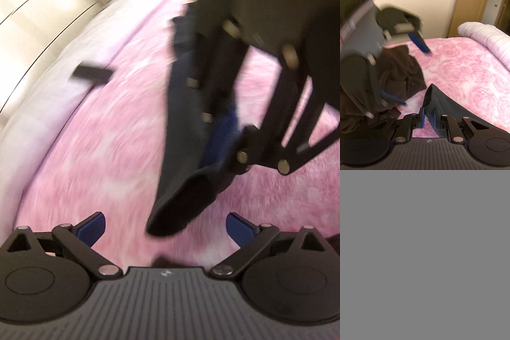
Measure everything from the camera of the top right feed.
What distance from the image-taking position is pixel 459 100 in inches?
10.05

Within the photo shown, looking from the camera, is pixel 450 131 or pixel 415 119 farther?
pixel 415 119

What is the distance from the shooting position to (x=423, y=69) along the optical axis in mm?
305

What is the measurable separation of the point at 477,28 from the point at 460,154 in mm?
757

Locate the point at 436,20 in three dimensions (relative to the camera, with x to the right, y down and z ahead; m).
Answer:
(0.143, -0.900, 1.124)

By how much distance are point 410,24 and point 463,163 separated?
0.423 ft

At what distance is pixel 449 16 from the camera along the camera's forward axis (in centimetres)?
113.2

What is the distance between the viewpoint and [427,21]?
107.7 cm

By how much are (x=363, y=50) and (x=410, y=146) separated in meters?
0.087

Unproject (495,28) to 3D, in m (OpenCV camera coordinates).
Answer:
(0.613, -0.506, 0.562)

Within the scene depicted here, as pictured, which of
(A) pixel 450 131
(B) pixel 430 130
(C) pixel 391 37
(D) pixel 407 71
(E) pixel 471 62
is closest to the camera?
(A) pixel 450 131

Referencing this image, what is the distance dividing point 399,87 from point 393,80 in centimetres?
1.9

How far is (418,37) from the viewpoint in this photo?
104 mm

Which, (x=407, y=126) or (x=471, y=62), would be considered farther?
(x=471, y=62)

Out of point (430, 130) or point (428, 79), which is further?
point (428, 79)

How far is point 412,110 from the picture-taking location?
21.4 cm

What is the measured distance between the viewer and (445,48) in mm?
416

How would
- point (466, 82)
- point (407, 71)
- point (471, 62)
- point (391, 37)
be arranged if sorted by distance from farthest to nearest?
point (471, 62) > point (466, 82) > point (407, 71) > point (391, 37)

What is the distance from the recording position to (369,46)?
0.240 ft

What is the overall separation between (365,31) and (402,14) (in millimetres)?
43

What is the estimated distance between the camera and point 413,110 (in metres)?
0.215

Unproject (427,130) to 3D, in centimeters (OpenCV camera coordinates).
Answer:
(0.4, 9.6, 18.9)

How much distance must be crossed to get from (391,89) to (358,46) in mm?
119
